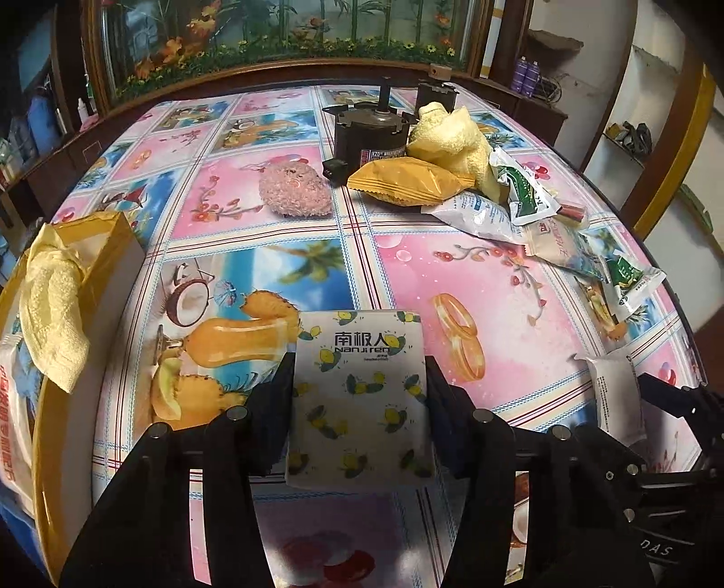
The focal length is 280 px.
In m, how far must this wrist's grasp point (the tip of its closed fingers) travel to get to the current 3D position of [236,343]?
0.06

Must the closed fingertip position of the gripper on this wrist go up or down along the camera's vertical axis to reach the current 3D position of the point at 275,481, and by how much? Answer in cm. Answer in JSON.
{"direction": "down", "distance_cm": 4.3}

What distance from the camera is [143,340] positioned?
12.4 centimetres

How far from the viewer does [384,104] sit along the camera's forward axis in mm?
176

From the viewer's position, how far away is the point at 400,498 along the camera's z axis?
0.09 meters

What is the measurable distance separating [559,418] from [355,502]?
0.12 m

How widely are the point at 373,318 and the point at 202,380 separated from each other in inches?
3.48

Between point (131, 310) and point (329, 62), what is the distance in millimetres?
1198

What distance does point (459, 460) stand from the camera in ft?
0.21

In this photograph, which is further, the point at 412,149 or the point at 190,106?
the point at 190,106

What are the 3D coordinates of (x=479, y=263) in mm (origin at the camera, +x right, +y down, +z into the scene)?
(82, -22, 175)

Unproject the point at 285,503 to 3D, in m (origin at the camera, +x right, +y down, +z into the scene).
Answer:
(-0.030, 0.086, 0.089)

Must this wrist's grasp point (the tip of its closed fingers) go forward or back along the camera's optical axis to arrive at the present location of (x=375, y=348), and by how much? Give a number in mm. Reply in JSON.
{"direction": "back", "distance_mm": 24}

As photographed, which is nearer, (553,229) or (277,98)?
(553,229)

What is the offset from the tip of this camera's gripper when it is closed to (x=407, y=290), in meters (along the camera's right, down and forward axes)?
(0.028, -0.038, 0.027)

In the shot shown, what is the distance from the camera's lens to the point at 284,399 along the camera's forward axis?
8.8 cm

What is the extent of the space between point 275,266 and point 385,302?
68 millimetres

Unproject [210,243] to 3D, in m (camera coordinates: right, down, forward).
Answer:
(-0.101, -0.036, 0.170)

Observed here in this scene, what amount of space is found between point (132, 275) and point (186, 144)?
0.775 feet

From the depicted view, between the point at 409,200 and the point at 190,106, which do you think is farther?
the point at 190,106

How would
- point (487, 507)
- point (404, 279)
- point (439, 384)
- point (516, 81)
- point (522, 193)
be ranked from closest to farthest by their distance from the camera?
point (487, 507), point (439, 384), point (404, 279), point (522, 193), point (516, 81)

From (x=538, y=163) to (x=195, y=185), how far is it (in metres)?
0.40

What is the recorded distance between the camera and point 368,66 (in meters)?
0.89

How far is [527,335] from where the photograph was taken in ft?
0.47

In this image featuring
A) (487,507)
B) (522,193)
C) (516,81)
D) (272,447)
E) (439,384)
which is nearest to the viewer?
(487,507)

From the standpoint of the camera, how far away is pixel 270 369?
0.12 m

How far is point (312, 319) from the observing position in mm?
113
